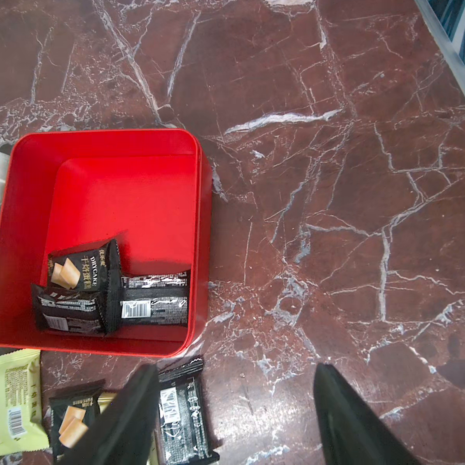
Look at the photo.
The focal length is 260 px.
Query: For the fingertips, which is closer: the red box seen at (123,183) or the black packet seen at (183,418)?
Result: From the fingertips, the nearer of the red box seen at (123,183) and the black packet seen at (183,418) is the black packet.
